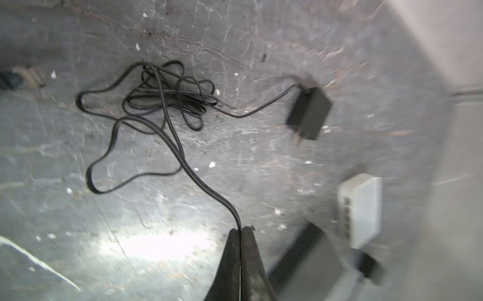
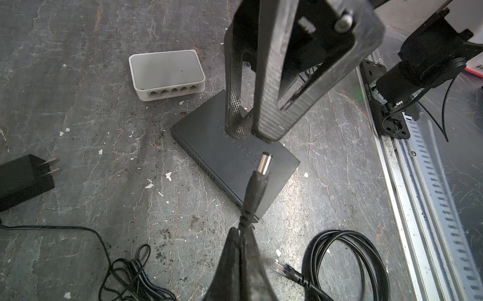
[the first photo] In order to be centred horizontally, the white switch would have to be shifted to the left.
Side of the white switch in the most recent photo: left.
